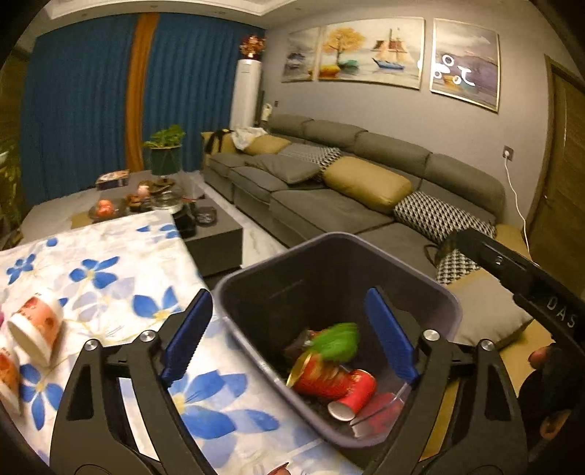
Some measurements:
Input: Estimate the camera's range to the spot at [243, 404]. Reply in plain English.
Output: I'd say 16 centimetres.
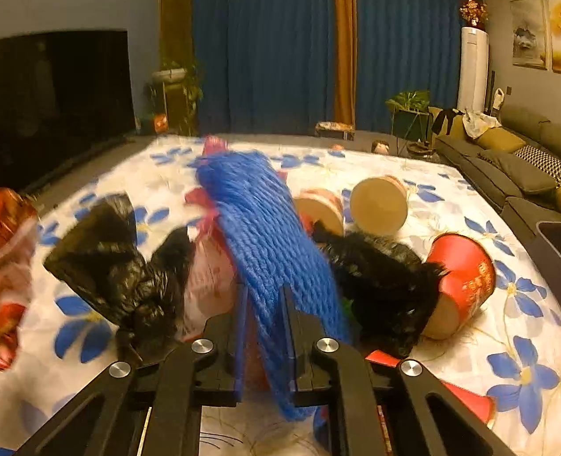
Input: Estimate the camera's range to the spot at [409, 274]. Reply in plain English.
Output: I'd say 15 centimetres.
